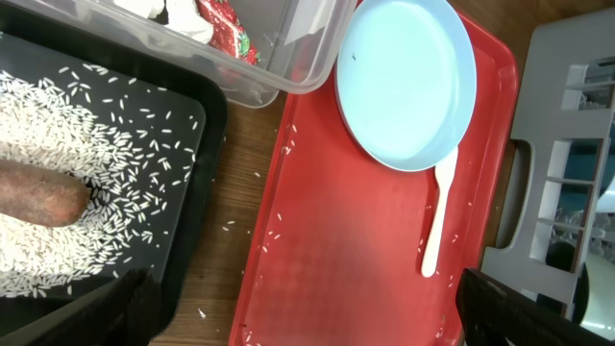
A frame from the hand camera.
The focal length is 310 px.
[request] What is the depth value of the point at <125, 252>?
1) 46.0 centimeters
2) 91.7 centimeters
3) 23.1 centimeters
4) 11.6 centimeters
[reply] 3
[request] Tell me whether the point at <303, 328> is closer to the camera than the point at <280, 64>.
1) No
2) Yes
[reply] 1
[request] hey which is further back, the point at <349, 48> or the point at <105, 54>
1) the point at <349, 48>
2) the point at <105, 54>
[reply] 1
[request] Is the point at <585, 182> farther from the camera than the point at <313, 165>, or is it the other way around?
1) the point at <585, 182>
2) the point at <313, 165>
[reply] 1
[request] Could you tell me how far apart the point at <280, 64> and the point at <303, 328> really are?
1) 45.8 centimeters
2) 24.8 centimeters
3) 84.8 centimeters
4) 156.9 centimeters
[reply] 2
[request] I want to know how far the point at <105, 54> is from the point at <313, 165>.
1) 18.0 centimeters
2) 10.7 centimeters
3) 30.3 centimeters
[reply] 1
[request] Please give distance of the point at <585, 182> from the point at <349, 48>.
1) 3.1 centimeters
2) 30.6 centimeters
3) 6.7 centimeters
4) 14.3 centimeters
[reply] 2
